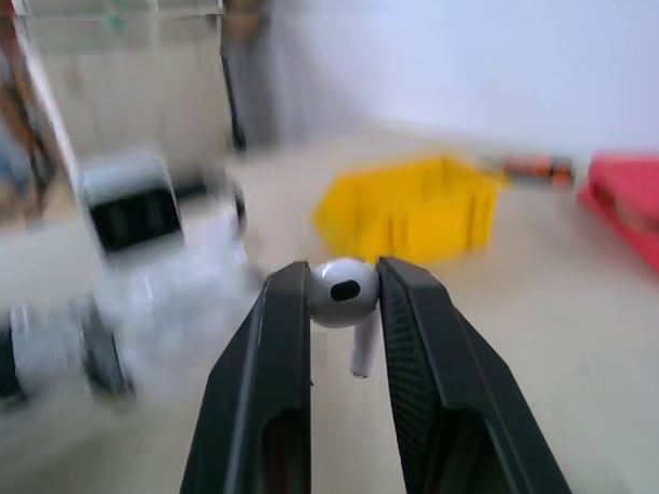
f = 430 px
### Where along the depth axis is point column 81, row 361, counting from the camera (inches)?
about 10.5 inches

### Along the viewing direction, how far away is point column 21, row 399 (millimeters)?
about 261 millimeters

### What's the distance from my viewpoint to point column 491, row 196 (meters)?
about 0.437 meters

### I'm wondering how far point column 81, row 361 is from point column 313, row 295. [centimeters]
about 23.9 centimeters

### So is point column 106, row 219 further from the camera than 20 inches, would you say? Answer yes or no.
no

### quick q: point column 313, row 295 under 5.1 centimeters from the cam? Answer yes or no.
no

